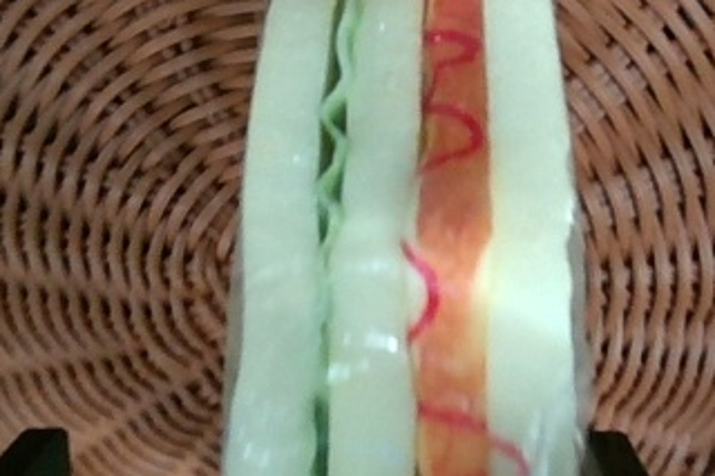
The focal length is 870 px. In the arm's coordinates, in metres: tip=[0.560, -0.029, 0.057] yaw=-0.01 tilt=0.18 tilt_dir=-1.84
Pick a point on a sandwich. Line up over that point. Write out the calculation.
Sandwich: pixel (414, 356)
Where the gripper would land: (332, 443)
Gap right in the picture ≈ 0.016 m
Gap up in the picture ≈ 0.037 m
Picture right, in the arm's axes = (cos(yaw), sin(yaw)) = (cos(-0.01), sin(-0.01)) = (1.000, -0.010)
Picture up, in the arm's axes = (-sin(yaw), cos(yaw)) = (0.010, 1.000)
Move = gap right × picture right + gap up × picture up = 0.016 × (1.000, -0.010) + 0.037 × (0.010, 1.000) = (0.016, 0.037) m
New position = tip + move = (0.560, -0.029) + (0.016, 0.037) = (0.576, 0.008) m
Length of the move = √(0.016² + 0.037²) = 0.040 m
Lined up before the move (within 0.02 m)? 0.040 ≥ 0.02, so no
